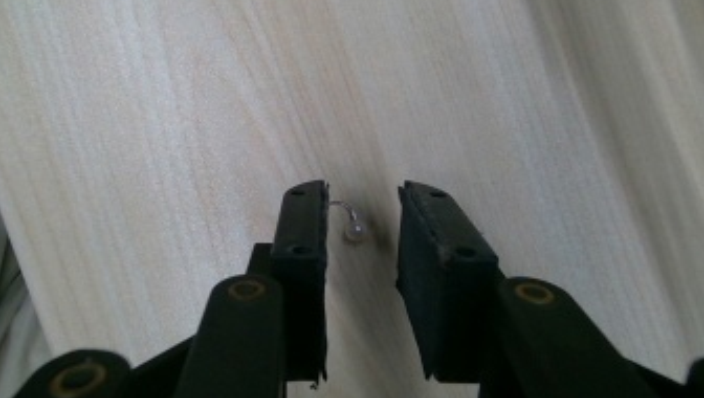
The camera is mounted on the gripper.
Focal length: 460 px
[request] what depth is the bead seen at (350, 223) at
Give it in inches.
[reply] It's 4.8 inches away.
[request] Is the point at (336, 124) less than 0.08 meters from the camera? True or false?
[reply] False
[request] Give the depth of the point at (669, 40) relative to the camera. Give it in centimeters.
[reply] Depth: 11.9 centimeters.
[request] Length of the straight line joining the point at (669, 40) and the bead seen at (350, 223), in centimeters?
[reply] I'd say 9.2 centimeters.
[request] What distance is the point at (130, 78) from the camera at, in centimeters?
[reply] Roughly 11.8 centimeters.
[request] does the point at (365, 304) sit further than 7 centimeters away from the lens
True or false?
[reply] True
